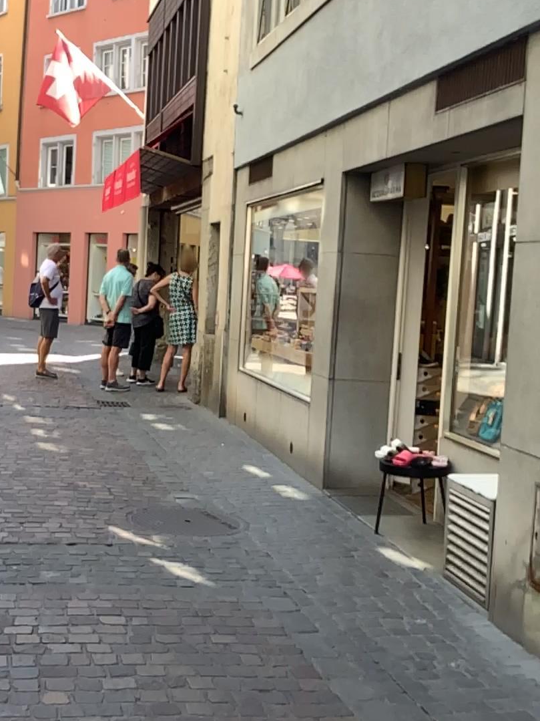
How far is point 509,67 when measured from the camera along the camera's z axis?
4.96 m

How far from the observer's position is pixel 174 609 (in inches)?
180

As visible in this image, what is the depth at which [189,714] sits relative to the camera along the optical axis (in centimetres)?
349

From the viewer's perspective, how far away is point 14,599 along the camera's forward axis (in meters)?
4.51

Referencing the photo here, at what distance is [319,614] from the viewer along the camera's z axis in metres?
4.71

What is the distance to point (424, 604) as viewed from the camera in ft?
16.3

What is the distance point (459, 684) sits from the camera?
398cm
